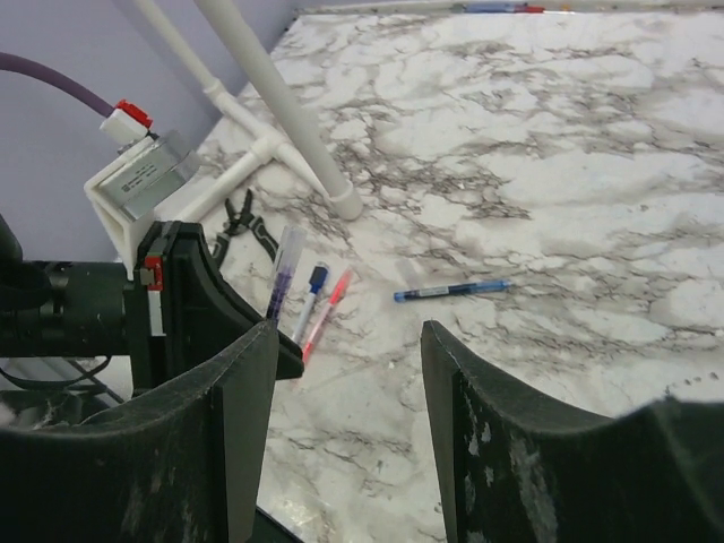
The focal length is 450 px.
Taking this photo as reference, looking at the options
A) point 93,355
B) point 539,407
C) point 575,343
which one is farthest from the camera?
point 575,343

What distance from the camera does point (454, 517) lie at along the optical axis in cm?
9.3

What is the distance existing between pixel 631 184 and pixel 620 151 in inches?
1.83

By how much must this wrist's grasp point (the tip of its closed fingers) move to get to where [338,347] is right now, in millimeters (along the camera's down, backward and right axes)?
(58, -321, -22)

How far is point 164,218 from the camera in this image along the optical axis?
67.7 centimetres

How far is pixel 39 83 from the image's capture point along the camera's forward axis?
57.2 cm

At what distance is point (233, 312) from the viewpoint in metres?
0.275

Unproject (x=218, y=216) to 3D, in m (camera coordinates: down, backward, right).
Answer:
(-0.083, -0.631, -0.209)

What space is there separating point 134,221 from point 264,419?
146mm

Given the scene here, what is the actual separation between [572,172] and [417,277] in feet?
0.659

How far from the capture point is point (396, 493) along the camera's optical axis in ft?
1.260

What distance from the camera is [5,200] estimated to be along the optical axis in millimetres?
579

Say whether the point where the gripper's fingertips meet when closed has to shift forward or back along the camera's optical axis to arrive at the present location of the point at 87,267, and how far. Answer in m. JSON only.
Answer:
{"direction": "forward", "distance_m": 0.103}

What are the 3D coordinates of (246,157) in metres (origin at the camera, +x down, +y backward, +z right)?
(-0.167, -0.631, -0.170)

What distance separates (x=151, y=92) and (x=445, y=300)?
0.579 m

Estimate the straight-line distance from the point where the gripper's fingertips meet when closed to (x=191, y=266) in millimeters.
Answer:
133

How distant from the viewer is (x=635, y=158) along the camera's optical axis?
45.5 cm

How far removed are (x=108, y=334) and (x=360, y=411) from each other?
0.825 ft

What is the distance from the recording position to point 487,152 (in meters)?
0.525

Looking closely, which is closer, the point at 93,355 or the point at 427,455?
the point at 93,355

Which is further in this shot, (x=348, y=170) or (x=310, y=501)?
(x=348, y=170)

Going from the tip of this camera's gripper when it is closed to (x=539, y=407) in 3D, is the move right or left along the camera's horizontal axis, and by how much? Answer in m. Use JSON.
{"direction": "right", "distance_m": 0.036}

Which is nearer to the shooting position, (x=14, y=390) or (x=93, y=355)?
(x=93, y=355)

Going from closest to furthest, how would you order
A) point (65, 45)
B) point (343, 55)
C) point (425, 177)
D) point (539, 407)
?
1. point (539, 407)
2. point (425, 177)
3. point (65, 45)
4. point (343, 55)

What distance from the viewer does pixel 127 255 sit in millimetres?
226

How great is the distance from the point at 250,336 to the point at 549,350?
1.101 feet

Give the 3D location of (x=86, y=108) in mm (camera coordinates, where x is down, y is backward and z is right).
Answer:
(-238, -626, -399)
